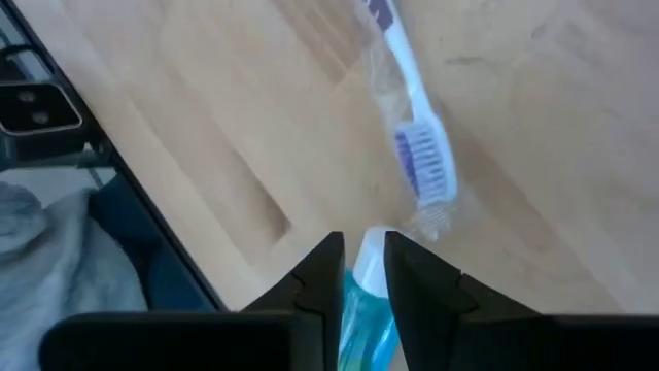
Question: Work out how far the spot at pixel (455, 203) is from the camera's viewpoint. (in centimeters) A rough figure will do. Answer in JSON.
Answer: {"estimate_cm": 13}

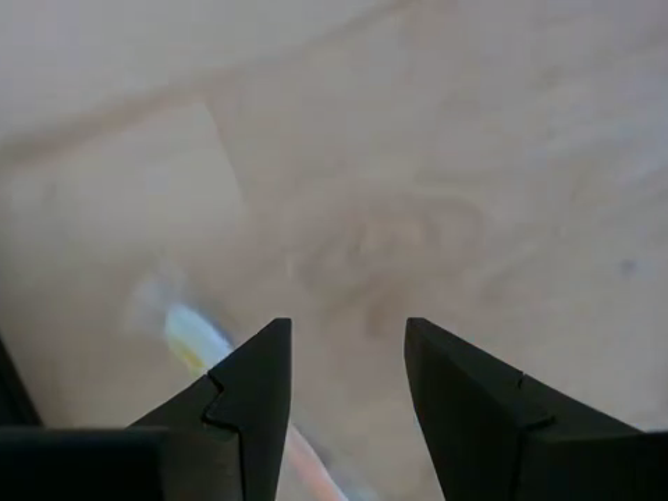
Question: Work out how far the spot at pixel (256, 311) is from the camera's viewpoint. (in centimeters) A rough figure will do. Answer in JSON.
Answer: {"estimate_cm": 19}

